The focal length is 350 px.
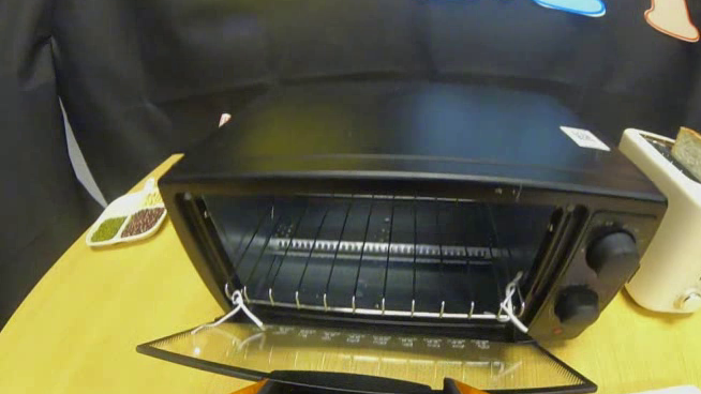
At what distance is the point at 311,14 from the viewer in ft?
1.70

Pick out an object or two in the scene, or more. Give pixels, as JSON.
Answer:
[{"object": "wire rack", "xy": [371, 278]}, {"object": "small divided dish", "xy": [129, 220]}, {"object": "desk", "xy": [81, 359]}, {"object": "white toaster", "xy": [692, 230]}, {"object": "oven", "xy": [414, 230]}]

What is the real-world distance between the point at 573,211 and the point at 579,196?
1.4 centimetres

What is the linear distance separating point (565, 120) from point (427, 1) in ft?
1.29

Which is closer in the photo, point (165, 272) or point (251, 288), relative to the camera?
point (251, 288)

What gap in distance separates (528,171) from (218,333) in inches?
11.32

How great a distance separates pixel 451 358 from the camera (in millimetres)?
250

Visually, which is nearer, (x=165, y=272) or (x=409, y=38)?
(x=165, y=272)

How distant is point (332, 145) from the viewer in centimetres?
21.0

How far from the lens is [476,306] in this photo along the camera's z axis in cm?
25.7

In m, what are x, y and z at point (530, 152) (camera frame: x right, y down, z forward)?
(0.109, -0.035, 0.192)

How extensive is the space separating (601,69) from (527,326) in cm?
58.5

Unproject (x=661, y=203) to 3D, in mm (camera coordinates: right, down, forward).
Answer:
(191, -6, 148)

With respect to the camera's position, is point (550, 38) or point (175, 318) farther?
point (550, 38)

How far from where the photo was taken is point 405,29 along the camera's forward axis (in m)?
0.52

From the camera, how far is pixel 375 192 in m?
0.18

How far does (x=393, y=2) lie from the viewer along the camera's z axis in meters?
0.50

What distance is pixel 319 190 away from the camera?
0.18 meters
